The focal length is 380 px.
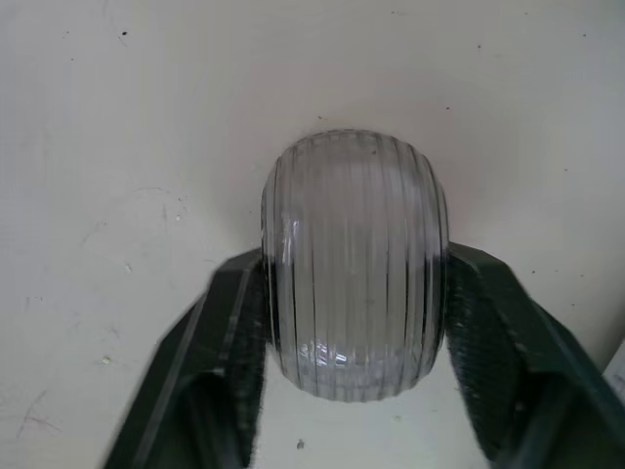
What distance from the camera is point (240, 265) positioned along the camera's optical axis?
3.40 inches

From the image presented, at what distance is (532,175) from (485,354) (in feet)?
0.18

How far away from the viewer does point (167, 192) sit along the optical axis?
0.10 metres

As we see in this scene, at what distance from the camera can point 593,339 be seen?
11.0 centimetres

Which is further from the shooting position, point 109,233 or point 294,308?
point 109,233

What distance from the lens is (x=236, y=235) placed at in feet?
0.33

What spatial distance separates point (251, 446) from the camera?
0.244 feet

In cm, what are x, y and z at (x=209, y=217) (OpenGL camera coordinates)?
(-2.8, 0.5, -10.2)

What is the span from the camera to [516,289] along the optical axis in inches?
2.75

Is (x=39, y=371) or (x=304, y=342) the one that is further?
(x=39, y=371)

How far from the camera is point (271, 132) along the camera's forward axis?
3.85 inches

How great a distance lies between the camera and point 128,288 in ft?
0.35

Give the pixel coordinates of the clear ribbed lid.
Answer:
(352,195)

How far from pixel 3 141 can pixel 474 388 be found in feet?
0.43

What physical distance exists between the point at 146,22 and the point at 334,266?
7.9 cm

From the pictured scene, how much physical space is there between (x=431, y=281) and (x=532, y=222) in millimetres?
37

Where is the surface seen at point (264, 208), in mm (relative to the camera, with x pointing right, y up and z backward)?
(-13, 7, -96)

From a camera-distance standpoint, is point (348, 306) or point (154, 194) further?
point (154, 194)
